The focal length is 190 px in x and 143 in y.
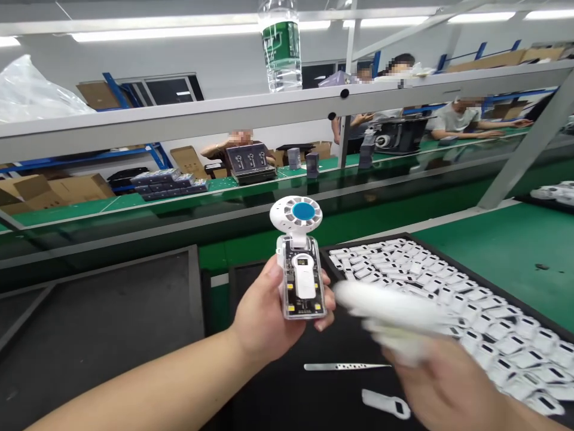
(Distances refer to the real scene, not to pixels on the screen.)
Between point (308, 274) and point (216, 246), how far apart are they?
513mm

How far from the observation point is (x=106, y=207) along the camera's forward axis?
1.106 meters

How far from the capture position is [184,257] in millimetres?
386

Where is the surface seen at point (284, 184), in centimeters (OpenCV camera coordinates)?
(-2.7, -31.8, 143.7)

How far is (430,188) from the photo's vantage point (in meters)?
1.715

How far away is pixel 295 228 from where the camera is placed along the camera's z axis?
217 millimetres

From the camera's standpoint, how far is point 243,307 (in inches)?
6.73

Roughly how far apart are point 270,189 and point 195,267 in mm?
1152

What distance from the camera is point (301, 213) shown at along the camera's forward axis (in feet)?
0.716

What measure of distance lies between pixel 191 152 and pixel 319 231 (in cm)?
295.1

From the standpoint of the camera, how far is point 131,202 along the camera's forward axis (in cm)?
110.7

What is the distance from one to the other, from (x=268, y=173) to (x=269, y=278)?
1.139m

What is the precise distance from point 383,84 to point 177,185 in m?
1.137

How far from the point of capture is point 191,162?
2.771 meters

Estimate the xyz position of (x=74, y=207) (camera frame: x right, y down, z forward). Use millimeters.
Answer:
(-1561, -76, 1197)

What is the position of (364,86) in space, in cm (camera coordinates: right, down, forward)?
(13.5, -30.3, 33.8)

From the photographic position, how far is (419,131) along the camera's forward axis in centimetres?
151.5
